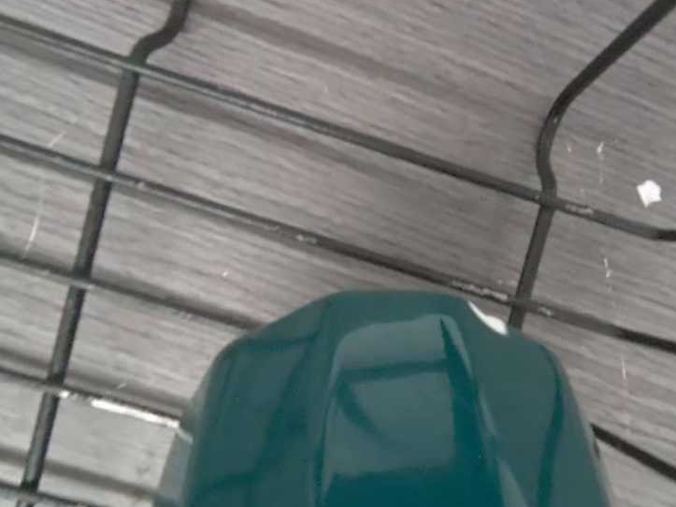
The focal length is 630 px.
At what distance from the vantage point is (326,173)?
18.0 cm

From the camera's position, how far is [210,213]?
0.587 feet

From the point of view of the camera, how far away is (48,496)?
0.586 feet

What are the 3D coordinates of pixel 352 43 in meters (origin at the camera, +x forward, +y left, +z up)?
(0.181, -0.005, 0.055)

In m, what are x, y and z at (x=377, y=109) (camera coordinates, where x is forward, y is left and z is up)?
(0.181, -0.012, 0.038)

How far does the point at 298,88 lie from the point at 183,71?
0.102 feet

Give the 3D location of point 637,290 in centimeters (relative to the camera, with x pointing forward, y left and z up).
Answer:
(18.4, -9.2, -1.1)

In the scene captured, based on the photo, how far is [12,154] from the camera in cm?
17.8

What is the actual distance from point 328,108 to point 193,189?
0.043m

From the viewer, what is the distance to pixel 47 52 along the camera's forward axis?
17.8cm

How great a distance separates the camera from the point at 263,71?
180 mm

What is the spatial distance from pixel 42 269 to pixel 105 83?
5.0 cm

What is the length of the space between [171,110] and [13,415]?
89 millimetres

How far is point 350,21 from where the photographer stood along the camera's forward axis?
0.595ft

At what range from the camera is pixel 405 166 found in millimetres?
181

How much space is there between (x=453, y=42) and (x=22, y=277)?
5.27 inches

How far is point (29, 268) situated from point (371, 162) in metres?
0.096

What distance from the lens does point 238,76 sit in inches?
7.09
